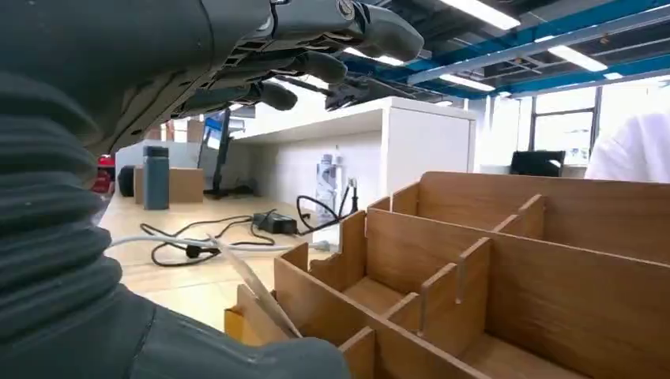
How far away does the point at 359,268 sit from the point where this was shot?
Estimated at 10.1 in.
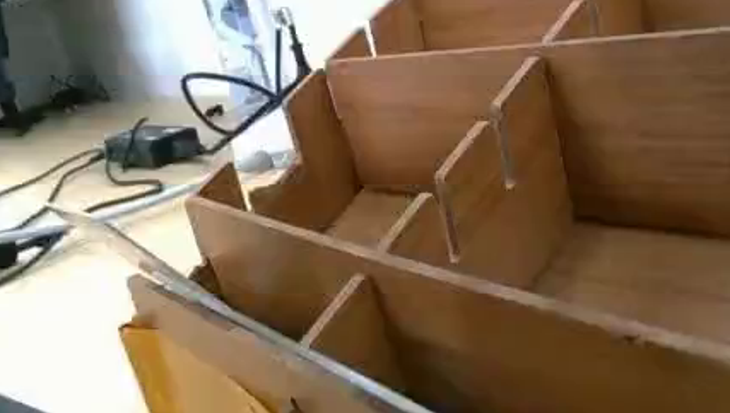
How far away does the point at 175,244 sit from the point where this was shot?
Estimated at 19.5 in.
